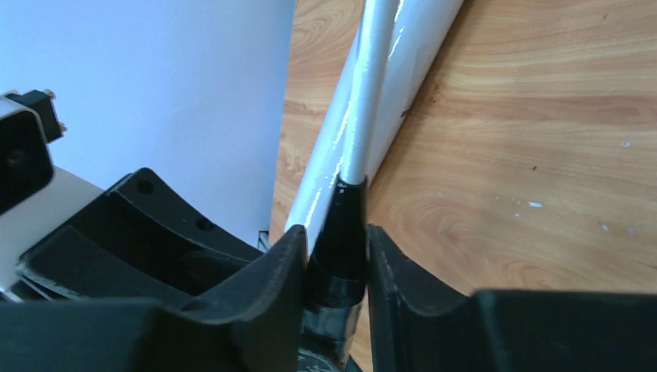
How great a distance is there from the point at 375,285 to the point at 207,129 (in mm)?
633

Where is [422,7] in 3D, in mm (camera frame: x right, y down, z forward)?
(63, -120, 244)

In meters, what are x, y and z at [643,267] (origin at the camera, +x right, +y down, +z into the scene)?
(0.139, 0.036, 0.157)

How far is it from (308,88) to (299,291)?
18.76 inches

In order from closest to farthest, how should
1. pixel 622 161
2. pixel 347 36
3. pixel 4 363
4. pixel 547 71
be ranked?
pixel 4 363, pixel 622 161, pixel 547 71, pixel 347 36

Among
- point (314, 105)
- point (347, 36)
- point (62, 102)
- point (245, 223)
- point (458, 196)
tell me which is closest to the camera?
point (458, 196)

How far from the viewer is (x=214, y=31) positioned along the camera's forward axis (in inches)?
25.18

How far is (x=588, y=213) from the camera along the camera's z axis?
0.18m

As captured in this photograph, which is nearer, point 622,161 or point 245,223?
point 622,161

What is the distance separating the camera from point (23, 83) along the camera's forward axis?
56.4 centimetres

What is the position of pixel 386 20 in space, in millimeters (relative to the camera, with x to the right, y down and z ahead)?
(13, -38, 83)

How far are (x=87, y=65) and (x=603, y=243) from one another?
69.6 cm

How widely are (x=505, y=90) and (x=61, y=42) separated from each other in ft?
2.11

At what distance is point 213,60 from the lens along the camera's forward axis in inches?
25.57

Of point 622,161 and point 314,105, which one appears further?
point 314,105

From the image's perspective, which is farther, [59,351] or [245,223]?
[245,223]

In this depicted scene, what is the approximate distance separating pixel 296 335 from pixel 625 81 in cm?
18.5

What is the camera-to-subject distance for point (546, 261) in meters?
0.20

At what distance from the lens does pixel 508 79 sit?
0.742 ft

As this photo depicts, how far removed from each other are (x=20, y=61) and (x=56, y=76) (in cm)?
4.7

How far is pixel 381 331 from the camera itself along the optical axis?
0.08m

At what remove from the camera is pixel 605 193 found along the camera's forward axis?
0.566 ft

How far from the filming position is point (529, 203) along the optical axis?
20.9 cm
